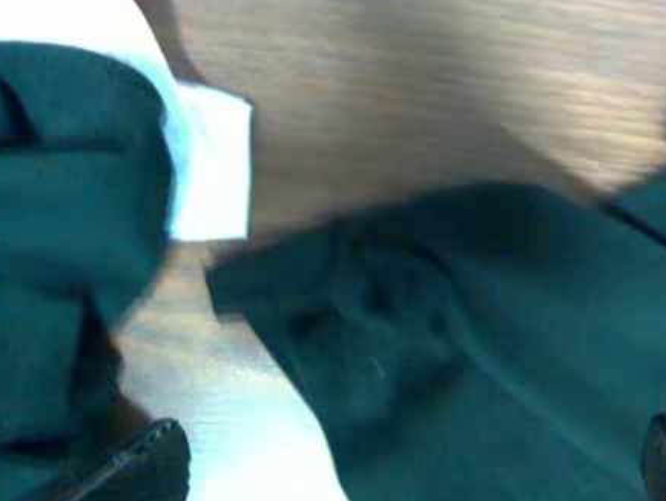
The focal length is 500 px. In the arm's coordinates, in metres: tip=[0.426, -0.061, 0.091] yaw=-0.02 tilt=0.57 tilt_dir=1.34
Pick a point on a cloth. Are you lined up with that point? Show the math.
Cloth: pixel (488, 320)
Going straight down, the gripper lands at: (368, 378)
Gap right in the picture ≈ 0.046 m
Gap up in the picture ≈ 0.022 m
Picture right, in the arm's axes = (cos(yaw), sin(yaw)) = (cos(-0.02), sin(-0.02)) = (1.000, -0.020)
Picture up, in the arm's axes = (-sin(yaw), cos(yaw)) = (0.020, 1.000)
Move = gap right × picture right + gap up × picture up = 0.046 × (1.000, -0.020) + 0.022 × (0.020, 1.000) = (0.046, 0.021) m
Target = tip + move = (0.426, -0.061) + (0.046, 0.021) = (0.472, -0.040) m
Length of the move = √(0.046² + 0.021²) = 0.051 m
Lined up (within 0.02 m)? 0.051 ≥ 0.02, so no
